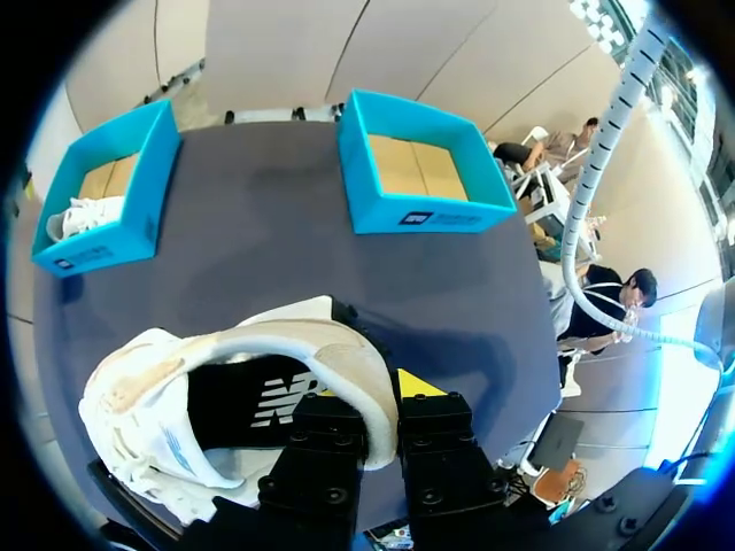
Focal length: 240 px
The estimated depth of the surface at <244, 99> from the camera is 40.0 in.
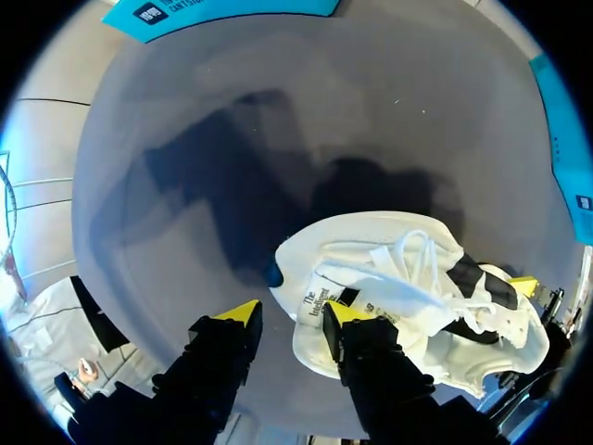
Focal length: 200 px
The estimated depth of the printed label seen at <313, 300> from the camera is 4.2 in.
